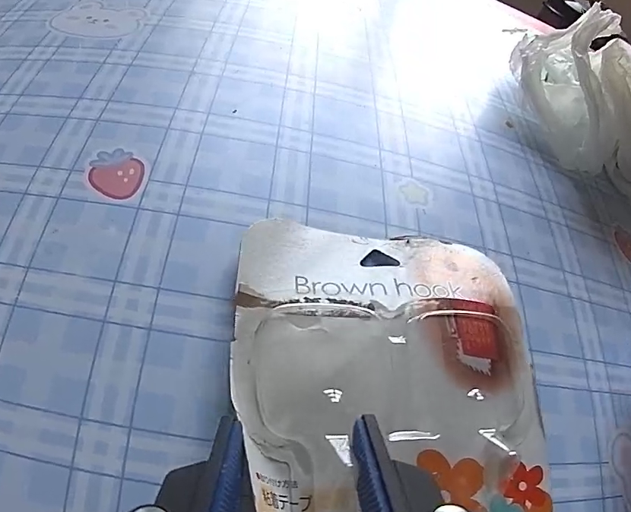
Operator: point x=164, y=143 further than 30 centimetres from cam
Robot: No.
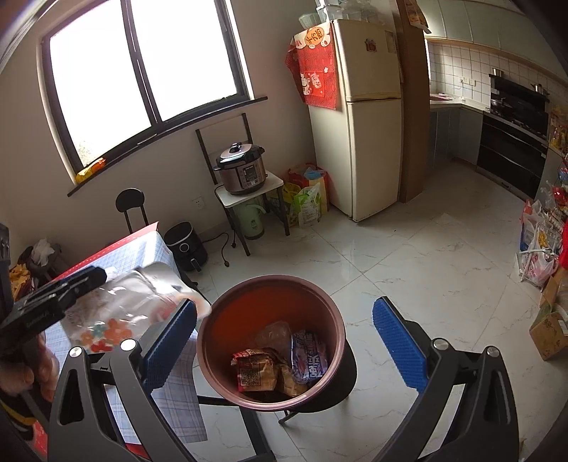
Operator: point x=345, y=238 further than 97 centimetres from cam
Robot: Yes.
